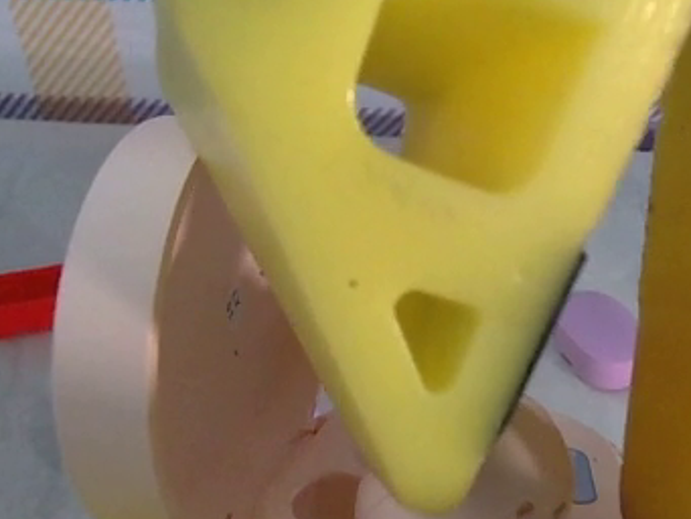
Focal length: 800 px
<question>Give the 3D distance separating the surface at column 21, row 130 and the surface at column 21, row 378.</question>
<answer>0.300 m.</answer>
<question>Can you estimate how far the surface at column 57, row 19 is from the surface at column 386, row 132?</question>
<answer>0.297 m.</answer>
<question>Which is farther away in this picture, the surface at column 386, row 132 or the surface at column 615, row 329?</question>
<answer>The surface at column 386, row 132.</answer>
<question>How far is the surface at column 669, row 400 from me, looking through this camera?</question>
<answer>0.065 m.</answer>
<question>Between the surface at column 69, row 191 and the surface at column 57, row 19, which is at greater depth?</question>
<answer>The surface at column 57, row 19.</answer>
